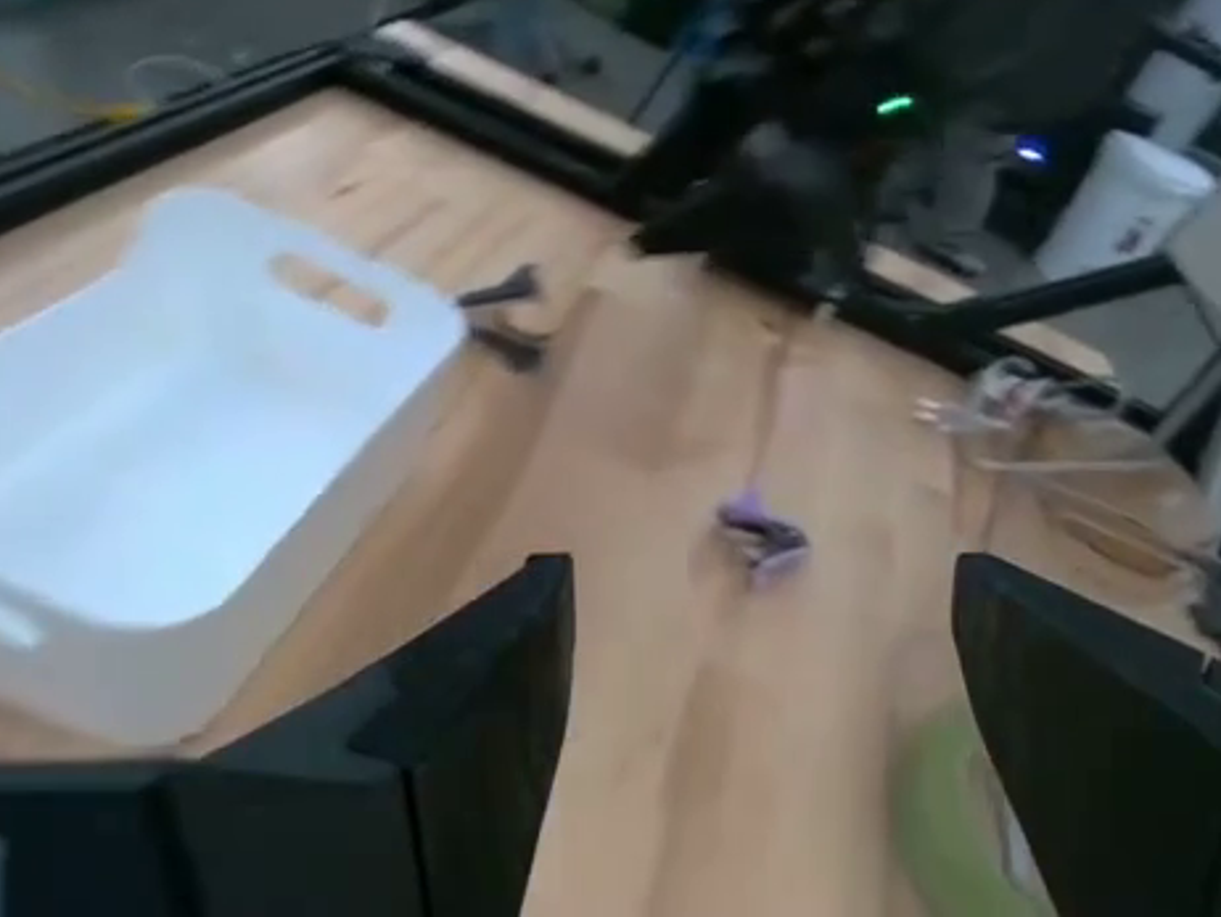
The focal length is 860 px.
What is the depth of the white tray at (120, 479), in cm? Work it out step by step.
Physical span ≈ 21.2 cm
Edges: (1, 697), (239, 198)
Apparent span = √((239 − 1)² + (697 − 198)²) = 553 px
Depth = focal length × physical span / apparent span = 860 × 21.2 / 553 = 33.0 cm
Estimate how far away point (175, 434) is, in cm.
36.1
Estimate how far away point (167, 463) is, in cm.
35.1
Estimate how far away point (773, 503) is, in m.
0.487
